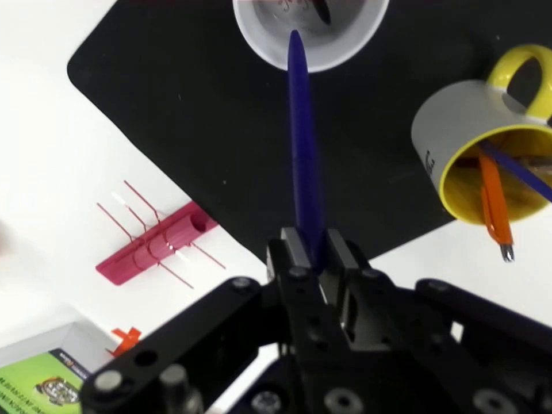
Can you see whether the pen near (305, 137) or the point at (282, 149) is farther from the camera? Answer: point at (282, 149)
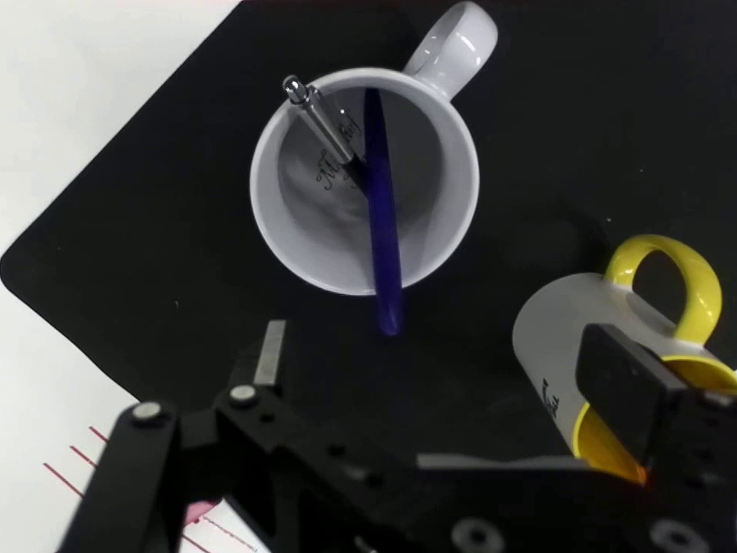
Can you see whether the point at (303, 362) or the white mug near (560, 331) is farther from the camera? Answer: point at (303, 362)
